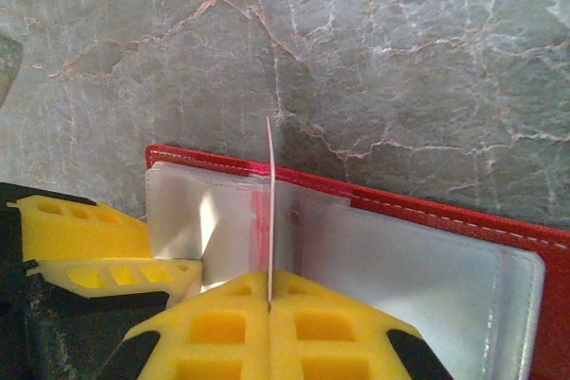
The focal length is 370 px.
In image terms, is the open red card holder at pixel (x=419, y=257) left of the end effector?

No

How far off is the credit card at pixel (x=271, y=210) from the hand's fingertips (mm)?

roughly 30 mm

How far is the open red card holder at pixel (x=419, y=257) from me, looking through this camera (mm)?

Somewhere near 96 mm.

